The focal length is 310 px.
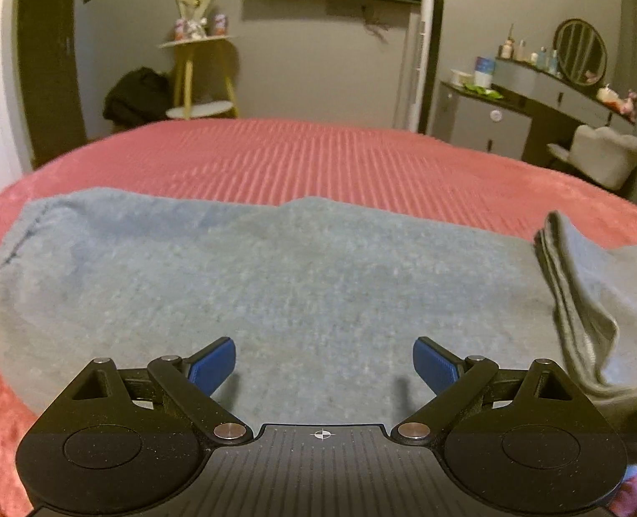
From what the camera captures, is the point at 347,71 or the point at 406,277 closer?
the point at 406,277

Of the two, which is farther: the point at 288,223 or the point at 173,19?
the point at 173,19

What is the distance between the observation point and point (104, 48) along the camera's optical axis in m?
1.506

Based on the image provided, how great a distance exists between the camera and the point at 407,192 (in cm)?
39.7

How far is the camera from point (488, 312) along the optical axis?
222 mm

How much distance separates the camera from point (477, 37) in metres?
1.323

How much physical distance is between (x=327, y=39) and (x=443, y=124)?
886 mm

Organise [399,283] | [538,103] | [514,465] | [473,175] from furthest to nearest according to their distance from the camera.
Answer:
[538,103] → [473,175] → [399,283] → [514,465]

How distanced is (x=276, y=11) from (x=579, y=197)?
191.3 centimetres

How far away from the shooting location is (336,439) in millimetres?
59

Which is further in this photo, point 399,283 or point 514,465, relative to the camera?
point 399,283

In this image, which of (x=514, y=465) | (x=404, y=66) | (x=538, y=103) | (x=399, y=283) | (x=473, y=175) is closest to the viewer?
(x=514, y=465)

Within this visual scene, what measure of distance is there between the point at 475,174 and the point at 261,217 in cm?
35.5

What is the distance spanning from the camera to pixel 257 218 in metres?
0.298

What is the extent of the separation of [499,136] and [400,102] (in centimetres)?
69.7

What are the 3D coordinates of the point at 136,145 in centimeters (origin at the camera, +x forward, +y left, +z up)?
(52.0, 36.5, 23.0)

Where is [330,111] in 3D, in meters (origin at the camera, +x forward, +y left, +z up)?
(1.870, -0.076, 0.961)

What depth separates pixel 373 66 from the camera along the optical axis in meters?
1.661

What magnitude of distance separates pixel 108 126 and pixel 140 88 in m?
0.707

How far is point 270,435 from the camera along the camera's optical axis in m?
0.060

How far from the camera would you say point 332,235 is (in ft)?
0.921

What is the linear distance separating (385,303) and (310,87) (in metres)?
1.923

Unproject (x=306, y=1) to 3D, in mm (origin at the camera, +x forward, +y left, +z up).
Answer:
(1426, 78, 1576)
